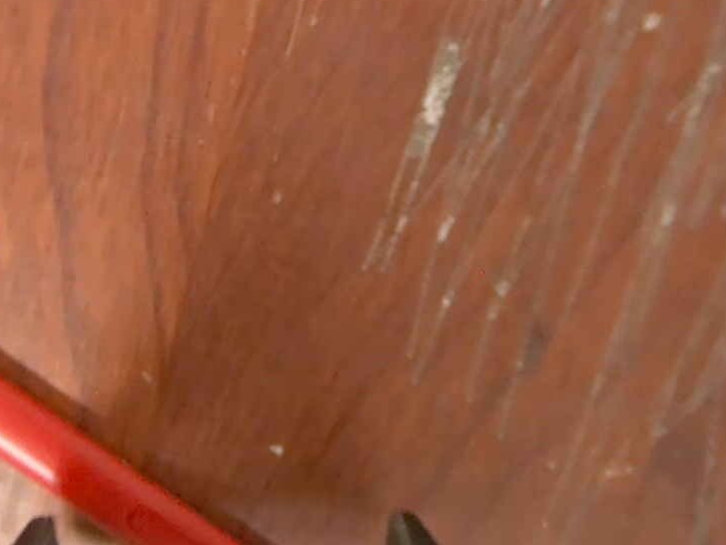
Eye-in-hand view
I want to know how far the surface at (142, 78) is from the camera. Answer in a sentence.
From the viewpoint of this photo, the surface at (142, 78) is 3.4 inches away.
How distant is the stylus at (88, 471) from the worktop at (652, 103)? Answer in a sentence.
The Euclidean distance from the worktop at (652, 103) to the stylus at (88, 471) measures 3.7 inches.
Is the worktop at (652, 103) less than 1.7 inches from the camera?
No
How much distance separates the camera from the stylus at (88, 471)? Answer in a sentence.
The estimated depth of the stylus at (88, 471) from the camera is 3.8 inches.
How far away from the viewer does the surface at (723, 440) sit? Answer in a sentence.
Looking through the camera, the surface at (723, 440) is about 4.6 inches away.
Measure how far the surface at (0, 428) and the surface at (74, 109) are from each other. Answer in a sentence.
The segment joining the surface at (0, 428) and the surface at (74, 109) has a length of 1.7 inches.
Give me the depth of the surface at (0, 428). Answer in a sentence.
From the viewpoint of this photo, the surface at (0, 428) is 3.6 inches away.
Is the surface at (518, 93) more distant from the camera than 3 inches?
Yes
